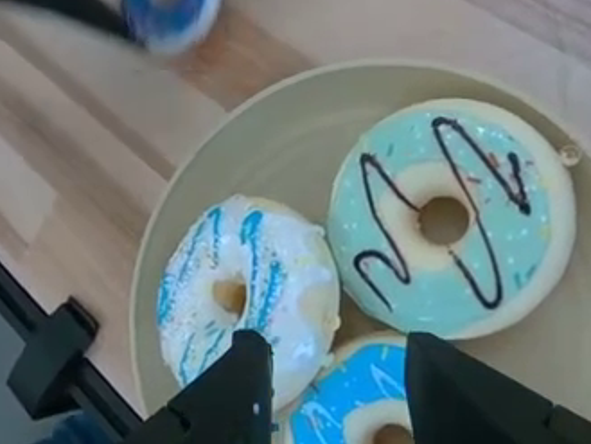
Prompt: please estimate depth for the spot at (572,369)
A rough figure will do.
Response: 20 cm

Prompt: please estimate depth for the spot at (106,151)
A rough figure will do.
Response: 29 cm

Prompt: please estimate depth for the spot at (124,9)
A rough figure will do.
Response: 26 cm

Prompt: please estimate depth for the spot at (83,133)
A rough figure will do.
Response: 30 cm

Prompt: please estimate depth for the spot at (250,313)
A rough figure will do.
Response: 20 cm

